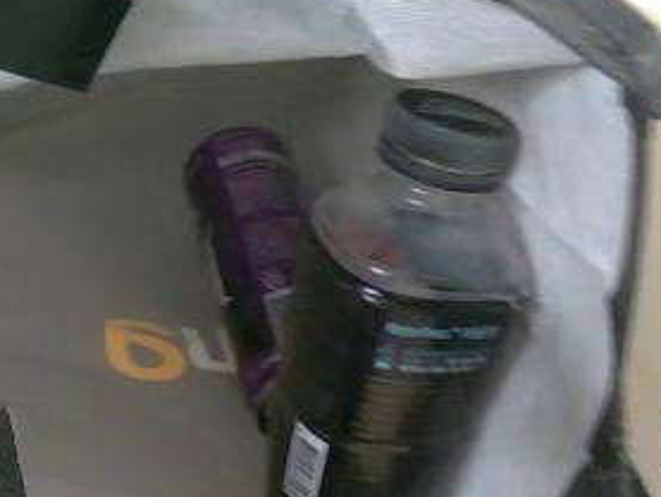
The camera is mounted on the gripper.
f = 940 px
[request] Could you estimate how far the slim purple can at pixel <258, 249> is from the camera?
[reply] 41.5 centimeters.
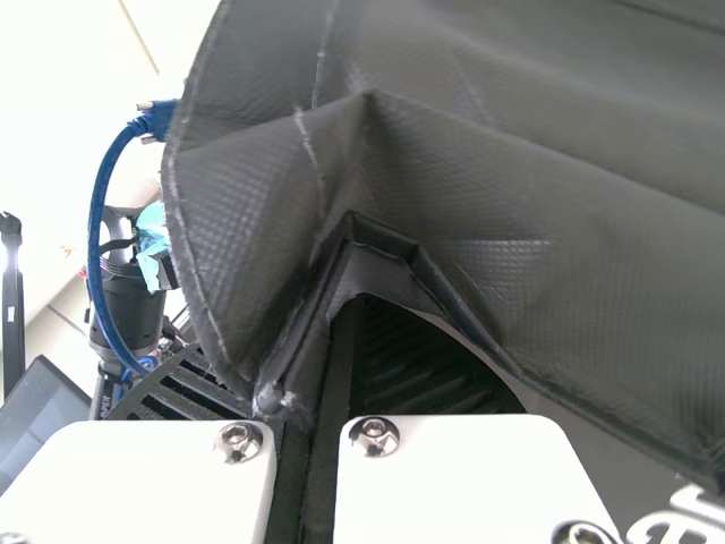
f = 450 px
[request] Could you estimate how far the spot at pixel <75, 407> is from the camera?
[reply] 57.9 centimeters.
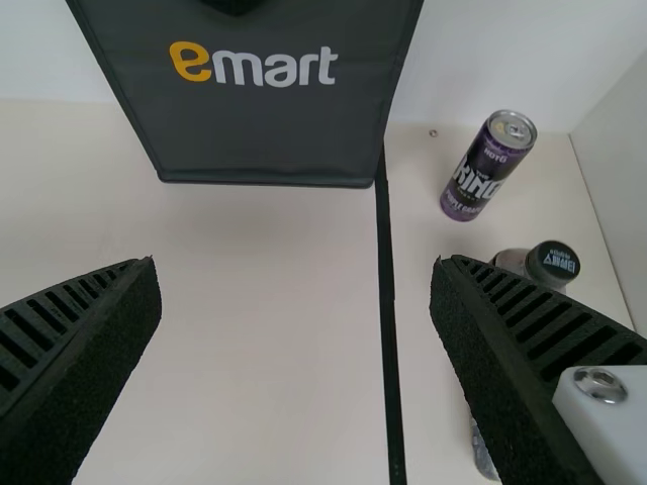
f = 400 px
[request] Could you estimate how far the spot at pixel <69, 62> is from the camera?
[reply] 53.3 centimeters.
